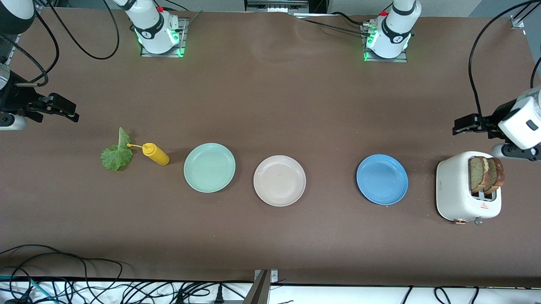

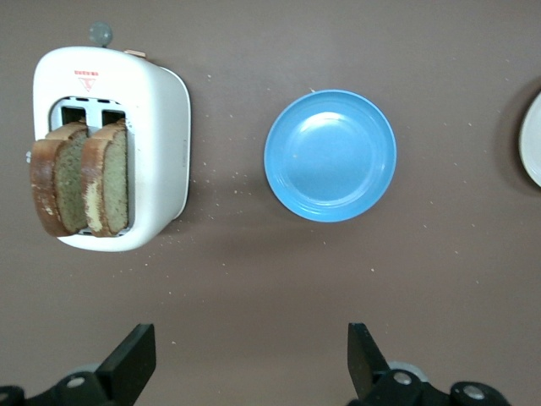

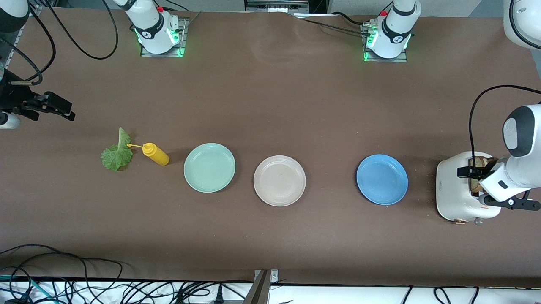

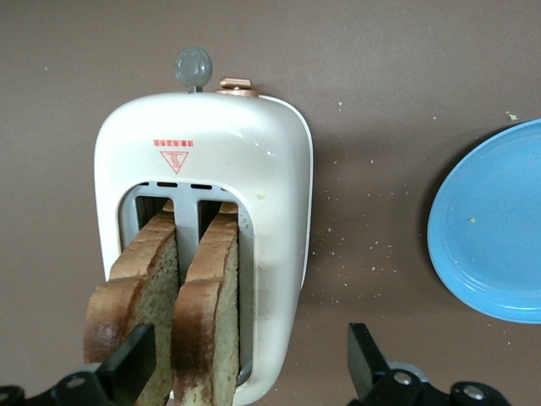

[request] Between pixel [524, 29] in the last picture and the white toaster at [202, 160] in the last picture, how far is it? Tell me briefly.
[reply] Approximately 29.6 centimeters.
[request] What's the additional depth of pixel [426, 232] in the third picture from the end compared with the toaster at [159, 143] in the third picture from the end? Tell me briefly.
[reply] 18.9 centimeters behind.
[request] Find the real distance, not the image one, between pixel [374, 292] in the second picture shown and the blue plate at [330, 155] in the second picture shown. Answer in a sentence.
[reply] That's roughly 25.7 centimeters.
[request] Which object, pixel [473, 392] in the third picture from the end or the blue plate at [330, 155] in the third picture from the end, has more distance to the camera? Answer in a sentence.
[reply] The farther one is the blue plate at [330, 155] in the third picture from the end.
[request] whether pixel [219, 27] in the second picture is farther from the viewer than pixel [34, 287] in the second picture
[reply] no
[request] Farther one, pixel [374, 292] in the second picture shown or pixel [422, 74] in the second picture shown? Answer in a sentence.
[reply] It would be pixel [374, 292] in the second picture shown.
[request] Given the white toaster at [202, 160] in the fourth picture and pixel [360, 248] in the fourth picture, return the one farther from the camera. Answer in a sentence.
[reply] Pixel [360, 248] in the fourth picture is the more distant one.
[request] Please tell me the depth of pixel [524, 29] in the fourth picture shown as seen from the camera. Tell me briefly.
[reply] 27.7 centimeters, roughly.
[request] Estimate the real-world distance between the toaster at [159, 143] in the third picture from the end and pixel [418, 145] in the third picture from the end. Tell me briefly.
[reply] Around 38.6 centimeters, point to point.
